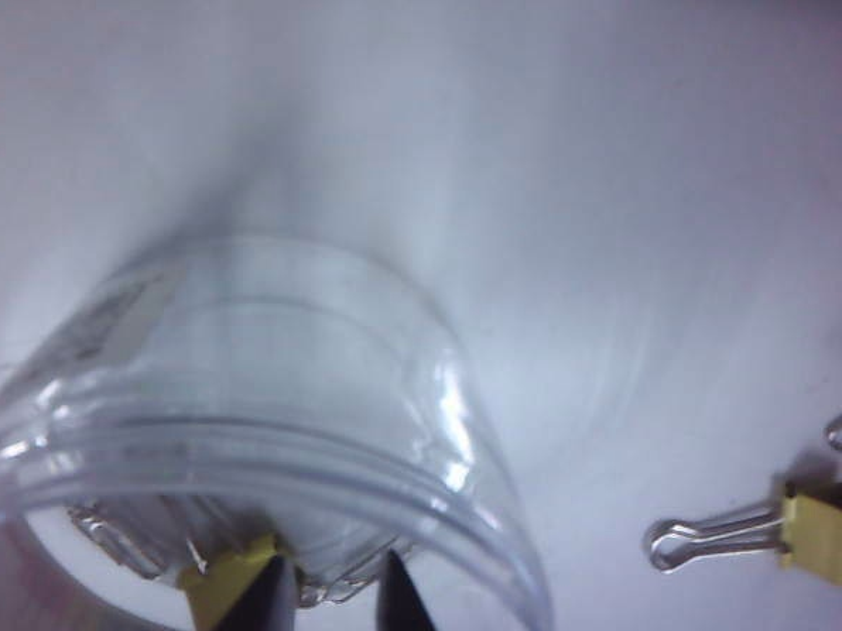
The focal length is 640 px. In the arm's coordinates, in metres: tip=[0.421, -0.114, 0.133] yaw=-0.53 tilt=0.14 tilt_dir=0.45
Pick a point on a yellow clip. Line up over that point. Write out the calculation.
Yellow clip: pixel (228, 576)
Where the gripper would land: (343, 406)
Gap right in the image ≈ -0.027 m
Gap up in the image ≈ -0.043 m
Image right, in the arm's axes = (cos(yaw), sin(yaw)) = (cos(-0.53), sin(-0.53)) = (0.863, -0.506)
Image up, in the arm's axes = (-sin(yaw), cos(yaw)) = (0.506, 0.863)
Move = gap right · image right + gap up · image up = -0.027 · (0.863, -0.506) + (-0.043) · (0.506, 0.863) = (-0.045, -0.023) m
Target = tip + move = (0.421, -0.114) + (-0.045, -0.023) = (0.376, -0.137) m
Distance to move = √((-0.045)² + (-0.023)²) = 0.051 m
Lined up before moving (within 0.02 m)? 0.051 ≥ 0.02, so no
